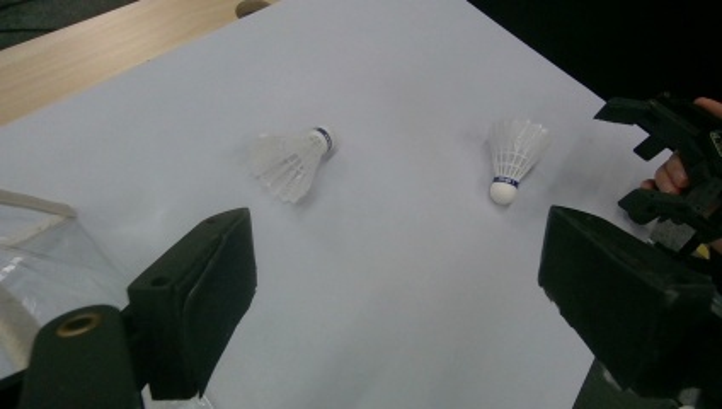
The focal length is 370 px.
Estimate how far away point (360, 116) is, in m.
0.391
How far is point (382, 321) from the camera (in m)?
0.303
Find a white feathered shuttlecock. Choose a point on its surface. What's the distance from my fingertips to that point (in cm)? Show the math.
Where the fingertips would meet: at (393, 228), depth ≈ 11.4 cm
White feathered shuttlecock: at (286, 157), depth ≈ 34.0 cm
Forward = object depth − fingertip depth = 34.0 − 11.4 = 22.6 cm
Right of the fingertips ≈ -7.8 cm
Down from the fingertips ≈ -5.1 cm
Straight-line distance = √(forward² + right² + down²) = √(22.6² + (-7.8)² + (-5.1)²) = 24.4 cm
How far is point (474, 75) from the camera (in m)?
0.456
